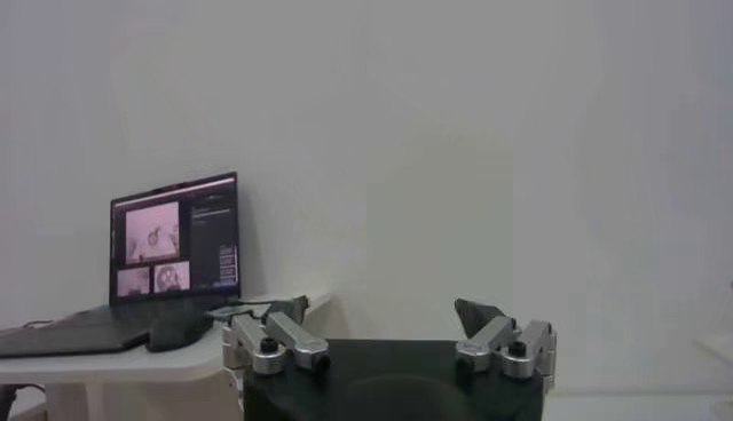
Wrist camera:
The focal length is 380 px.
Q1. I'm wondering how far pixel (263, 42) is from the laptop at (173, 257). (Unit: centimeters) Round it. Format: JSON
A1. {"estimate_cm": 47}

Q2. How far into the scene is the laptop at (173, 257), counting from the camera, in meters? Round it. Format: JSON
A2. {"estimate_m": 0.76}

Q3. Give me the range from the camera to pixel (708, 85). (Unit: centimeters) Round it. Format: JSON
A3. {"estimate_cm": 54}

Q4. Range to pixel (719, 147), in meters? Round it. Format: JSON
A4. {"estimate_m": 0.53}

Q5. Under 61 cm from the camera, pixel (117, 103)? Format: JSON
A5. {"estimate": false}

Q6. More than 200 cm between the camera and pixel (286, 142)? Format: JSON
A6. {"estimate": false}

